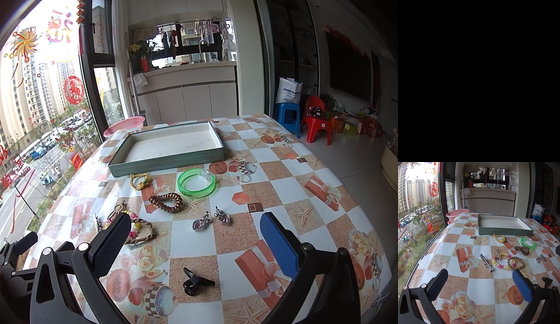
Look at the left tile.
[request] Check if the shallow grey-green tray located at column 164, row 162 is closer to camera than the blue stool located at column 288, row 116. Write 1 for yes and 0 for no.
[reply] 1
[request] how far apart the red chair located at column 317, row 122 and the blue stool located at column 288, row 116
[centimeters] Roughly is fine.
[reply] 39 cm.
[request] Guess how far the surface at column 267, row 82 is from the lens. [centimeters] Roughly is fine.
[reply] 125 cm.
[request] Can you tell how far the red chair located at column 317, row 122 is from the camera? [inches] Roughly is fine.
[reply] 51 in.
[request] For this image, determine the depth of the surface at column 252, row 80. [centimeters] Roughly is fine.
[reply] 126 cm.
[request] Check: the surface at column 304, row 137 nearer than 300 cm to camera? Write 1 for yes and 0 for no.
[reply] 1
